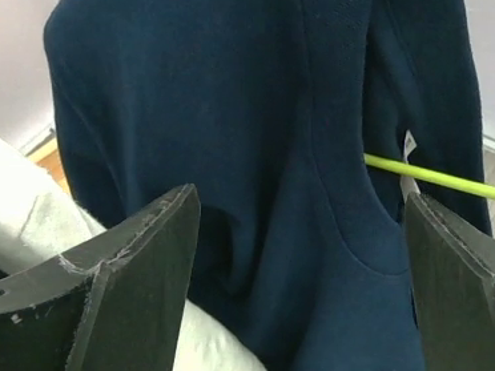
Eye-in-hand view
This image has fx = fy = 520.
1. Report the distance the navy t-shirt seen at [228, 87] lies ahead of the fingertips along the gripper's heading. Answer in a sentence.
The remaining forward travel before the fingers are even with the navy t-shirt seen at [228, 87] is 4.6 centimeters.
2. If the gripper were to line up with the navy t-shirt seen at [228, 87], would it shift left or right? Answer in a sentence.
For alignment with the navy t-shirt seen at [228, 87], the direction of travel is left.
